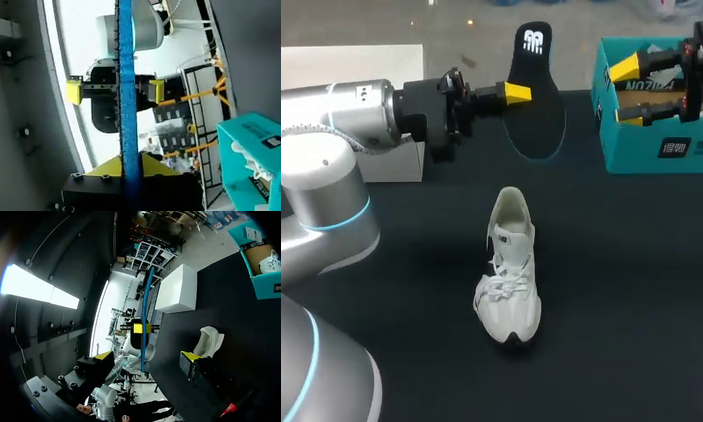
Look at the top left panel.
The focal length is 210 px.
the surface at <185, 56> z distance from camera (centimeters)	302
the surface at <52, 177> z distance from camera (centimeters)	327
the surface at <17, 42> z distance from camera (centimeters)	277
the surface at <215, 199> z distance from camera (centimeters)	318
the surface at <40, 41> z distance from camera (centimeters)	289
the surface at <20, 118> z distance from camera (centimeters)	290
